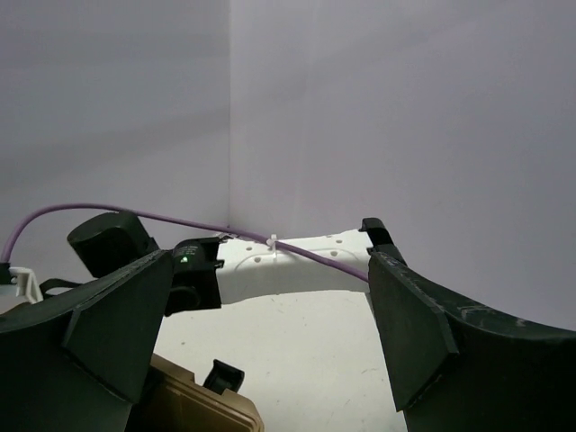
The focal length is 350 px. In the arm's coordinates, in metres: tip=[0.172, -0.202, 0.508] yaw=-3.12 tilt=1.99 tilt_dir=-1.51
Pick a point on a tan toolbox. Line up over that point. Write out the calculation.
Tan toolbox: at (178, 405)
Spot straight below the gripper: below the picture
Error right in the picture ≈ -0.107 m
Error up in the picture ≈ 0.179 m
Picture right, in the arm's axes = (cos(yaw), sin(yaw)) = (cos(-3.12), sin(-3.12)) = (-1.000, -0.022)
Picture up, in the arm's axes = (-sin(yaw), cos(yaw)) = (0.022, -1.000)
Move = error right * picture right + error up * picture up = -0.107 * (-1.000, -0.022) + 0.179 * (0.022, -1.000) = (0.111, -0.177) m
New position = tip + move = (0.172, -0.202) + (0.111, -0.177) = (0.283, -0.379) m
Length of the move = sqrt(0.111^2 + (-0.177)^2) = 0.209 m
Lined up already (within 0.02 m)? 0.209 >= 0.02, so no
